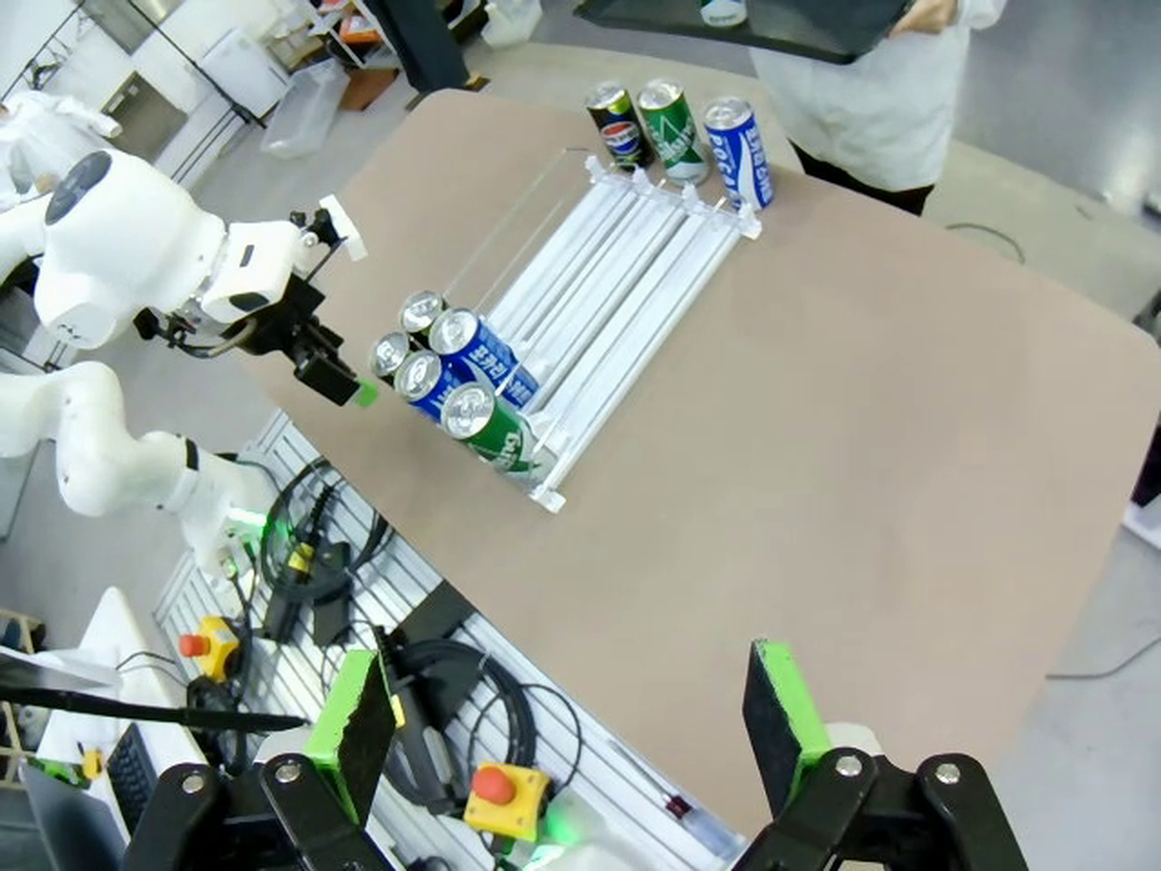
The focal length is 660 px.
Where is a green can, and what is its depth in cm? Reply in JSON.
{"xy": [478, 418], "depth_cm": 54.6}
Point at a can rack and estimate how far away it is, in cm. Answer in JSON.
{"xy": [610, 282], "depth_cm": 71.9}
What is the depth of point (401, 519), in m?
0.722
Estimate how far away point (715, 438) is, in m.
0.613
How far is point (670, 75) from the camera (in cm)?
215.9
